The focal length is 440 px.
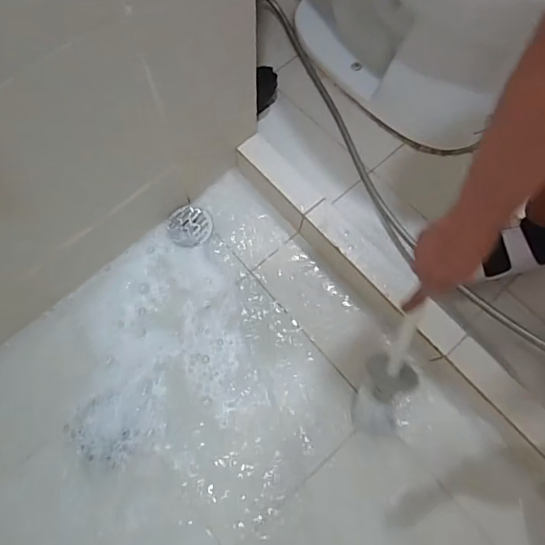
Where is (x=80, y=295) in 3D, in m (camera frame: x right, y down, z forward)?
(-0.339, 0.040, 0.744)

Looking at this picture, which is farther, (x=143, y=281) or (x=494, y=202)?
(x=143, y=281)

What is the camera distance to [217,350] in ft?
2.389

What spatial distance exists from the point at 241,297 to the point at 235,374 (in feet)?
0.422

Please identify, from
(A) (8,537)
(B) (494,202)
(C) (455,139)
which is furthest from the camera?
(C) (455,139)

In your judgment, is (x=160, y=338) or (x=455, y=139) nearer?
(x=160, y=338)

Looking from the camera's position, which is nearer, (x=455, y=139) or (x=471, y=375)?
(x=471, y=375)

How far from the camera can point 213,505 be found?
0.667m

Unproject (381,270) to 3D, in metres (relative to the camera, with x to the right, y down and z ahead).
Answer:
(0.169, -0.006, 0.704)

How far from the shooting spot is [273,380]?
0.729 meters

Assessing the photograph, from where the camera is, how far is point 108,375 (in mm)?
709

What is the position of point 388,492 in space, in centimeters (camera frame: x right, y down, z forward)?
(16.7, 32.1, 69.7)

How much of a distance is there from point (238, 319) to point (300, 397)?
0.521ft

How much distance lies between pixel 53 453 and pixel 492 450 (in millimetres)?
668

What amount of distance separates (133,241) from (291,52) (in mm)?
525

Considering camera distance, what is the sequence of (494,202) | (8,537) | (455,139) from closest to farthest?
(494,202) < (8,537) < (455,139)

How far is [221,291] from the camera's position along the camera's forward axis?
2.505ft

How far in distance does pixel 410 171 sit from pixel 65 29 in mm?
633

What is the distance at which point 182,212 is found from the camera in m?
0.785

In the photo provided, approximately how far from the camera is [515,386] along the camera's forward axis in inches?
25.51

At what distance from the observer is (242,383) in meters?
0.720

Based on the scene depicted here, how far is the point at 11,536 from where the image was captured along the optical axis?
0.649 m

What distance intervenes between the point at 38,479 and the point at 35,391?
131 mm
